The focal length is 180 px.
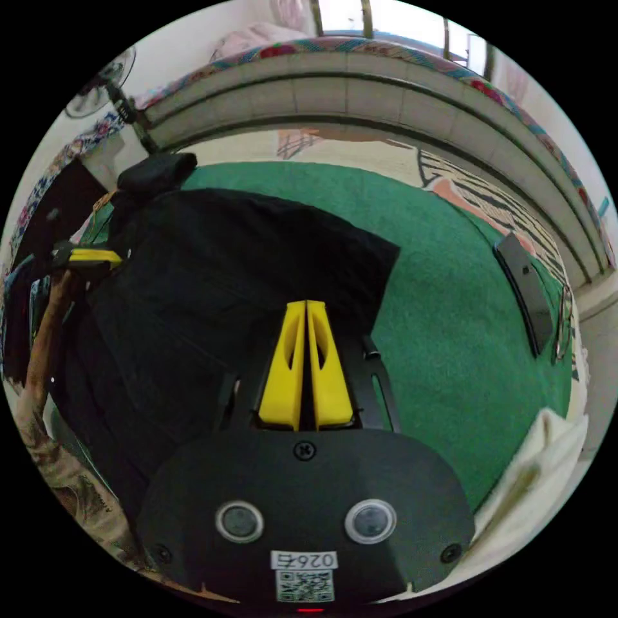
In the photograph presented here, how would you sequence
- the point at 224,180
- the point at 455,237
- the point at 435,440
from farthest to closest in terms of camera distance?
1. the point at 224,180
2. the point at 455,237
3. the point at 435,440

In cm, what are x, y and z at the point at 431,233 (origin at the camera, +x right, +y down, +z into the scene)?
(15.3, -10.0, 18.6)

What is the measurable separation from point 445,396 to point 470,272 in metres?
0.153

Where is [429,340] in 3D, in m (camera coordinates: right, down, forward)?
(0.118, 0.028, 0.155)

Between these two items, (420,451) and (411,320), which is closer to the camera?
(420,451)

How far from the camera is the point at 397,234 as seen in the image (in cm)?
18.9

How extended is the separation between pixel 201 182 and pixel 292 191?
0.215m

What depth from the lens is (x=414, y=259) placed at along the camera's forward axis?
180 mm

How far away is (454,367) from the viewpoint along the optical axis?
0.143m

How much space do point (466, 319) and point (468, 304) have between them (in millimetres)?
20

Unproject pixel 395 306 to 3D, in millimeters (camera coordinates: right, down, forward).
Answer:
(85, -6, 169)

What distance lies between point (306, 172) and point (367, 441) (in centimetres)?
32.6

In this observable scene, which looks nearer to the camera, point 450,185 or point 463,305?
point 463,305

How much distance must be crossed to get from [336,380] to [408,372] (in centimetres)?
11.3

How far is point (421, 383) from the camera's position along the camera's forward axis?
0.143 metres

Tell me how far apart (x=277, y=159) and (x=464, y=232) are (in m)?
0.366

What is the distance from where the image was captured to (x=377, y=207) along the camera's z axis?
0.202 m

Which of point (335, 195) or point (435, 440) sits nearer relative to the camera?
point (435, 440)

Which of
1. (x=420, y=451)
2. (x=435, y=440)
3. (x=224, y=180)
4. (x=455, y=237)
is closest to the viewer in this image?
(x=420, y=451)

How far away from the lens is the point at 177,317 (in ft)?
0.567

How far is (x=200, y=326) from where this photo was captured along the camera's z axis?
169 millimetres

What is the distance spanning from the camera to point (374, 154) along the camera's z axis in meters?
0.272

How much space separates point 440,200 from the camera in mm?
202
